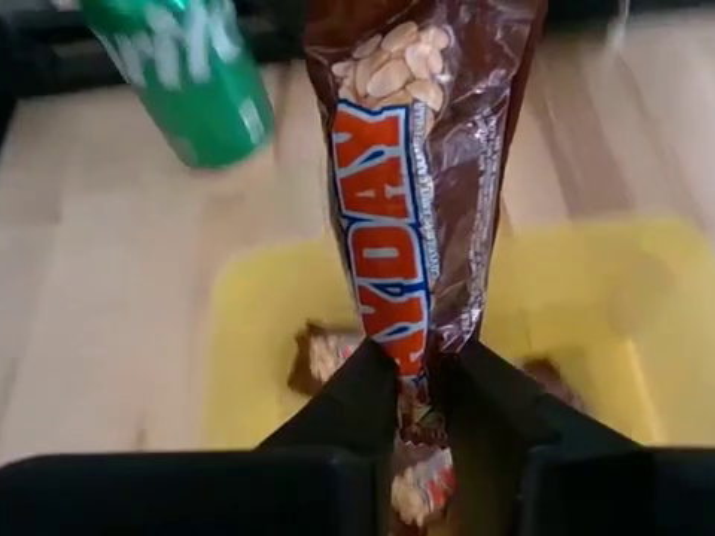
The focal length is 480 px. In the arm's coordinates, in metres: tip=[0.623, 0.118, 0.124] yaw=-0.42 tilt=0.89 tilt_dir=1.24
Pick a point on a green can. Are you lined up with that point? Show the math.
Green can: at (172, 42)
Spot straight below the gripper: (424, 349)
Gap right in the image ~ -0.103 m
Gap up in the image ~ 0.150 m
Image right, in the arm's axes = (cos(yaw), sin(yaw)) = (cos(-0.42), sin(-0.42)) = (0.913, -0.408)
Image up, in the arm's axes = (-sin(yaw), cos(yaw)) = (0.408, 0.913)
Move = gap right * image right + gap up * image up = -0.103 * (0.913, -0.408) + 0.150 * (0.408, 0.913) = (-0.033, 0.179) m
Goal = tip + move = (0.623, 0.118) + (-0.033, 0.179) = (0.590, 0.297) m
Length of the move = sqrt((-0.033)**2 + 0.179**2) = 0.182 m
Lined up (within 0.02 m)? 0.182 >= 0.02, so no
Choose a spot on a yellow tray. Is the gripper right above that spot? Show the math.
Yellow tray: at (612, 297)
Spot straight below the gripper: (424, 349)
Gap right in the image ~ 0.082 m
Gap up in the image ~ 0.056 m
Image right, in the arm's axes = (cos(yaw), sin(yaw)) = (cos(-0.42), sin(-0.42)) = (0.913, -0.408)
Image up, in the arm's axes = (-sin(yaw), cos(yaw)) = (0.408, 0.913)
Move = gap right * image right + gap up * image up = 0.082 * (0.913, -0.408) + 0.056 * (0.408, 0.913) = (0.098, 0.018) m
Goal = tip + move = (0.623, 0.118) + (0.098, 0.018) = (0.721, 0.136) m
Length of the move = sqrt(0.098**2 + 0.018**2) = 0.100 m
Lined up (within 0.02 m)? 0.100 >= 0.02, so no
